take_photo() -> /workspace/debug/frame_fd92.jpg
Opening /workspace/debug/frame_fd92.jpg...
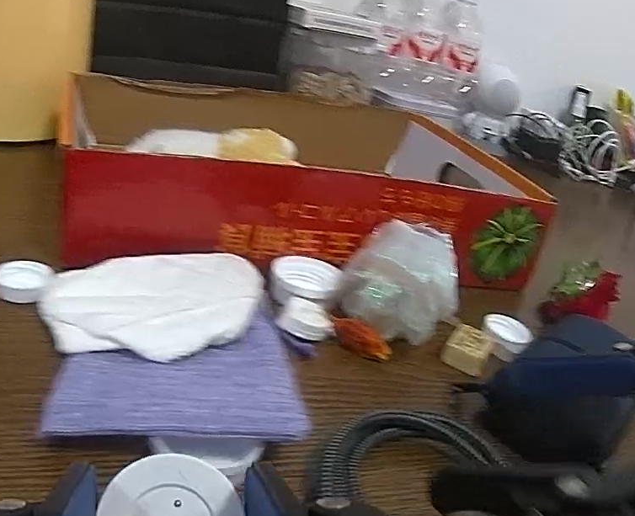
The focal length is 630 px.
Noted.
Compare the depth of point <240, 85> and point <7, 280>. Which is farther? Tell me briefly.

The more distant is point <240, 85>.

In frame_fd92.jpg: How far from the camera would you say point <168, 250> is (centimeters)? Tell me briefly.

I'd estimate 33.8 cm.

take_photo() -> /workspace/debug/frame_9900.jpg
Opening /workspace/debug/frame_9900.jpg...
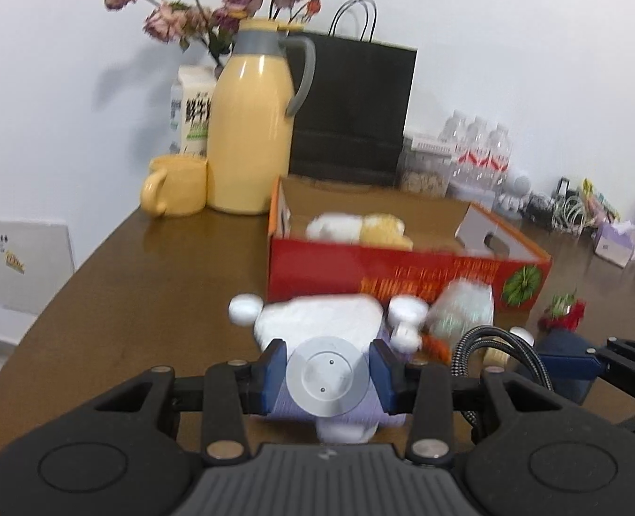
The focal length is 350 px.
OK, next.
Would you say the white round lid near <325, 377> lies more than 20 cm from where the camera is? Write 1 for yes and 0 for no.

0

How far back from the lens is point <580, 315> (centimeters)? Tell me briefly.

Roughly 31.7 cm from the viewpoint.

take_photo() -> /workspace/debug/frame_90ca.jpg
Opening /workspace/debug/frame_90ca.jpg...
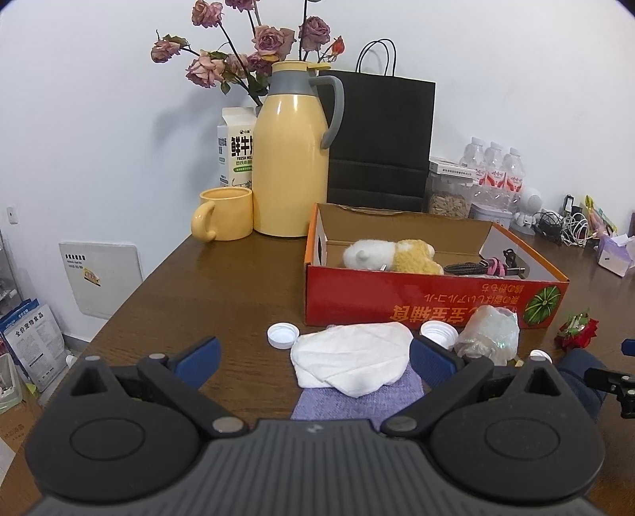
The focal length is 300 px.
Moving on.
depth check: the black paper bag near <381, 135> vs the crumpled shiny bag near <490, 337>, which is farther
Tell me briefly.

It's the black paper bag.

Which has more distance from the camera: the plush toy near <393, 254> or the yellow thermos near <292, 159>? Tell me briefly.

The yellow thermos sits farther back.

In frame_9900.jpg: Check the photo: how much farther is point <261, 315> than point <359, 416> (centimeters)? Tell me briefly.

It's 9.5 cm deeper.

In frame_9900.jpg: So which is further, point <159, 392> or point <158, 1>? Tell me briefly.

Point <158, 1> is the farther one.

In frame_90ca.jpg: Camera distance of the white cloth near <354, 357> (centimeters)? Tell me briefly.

That's 23.7 cm.

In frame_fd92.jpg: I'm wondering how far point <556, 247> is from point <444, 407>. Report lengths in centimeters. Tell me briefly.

Close to 34.0 cm.

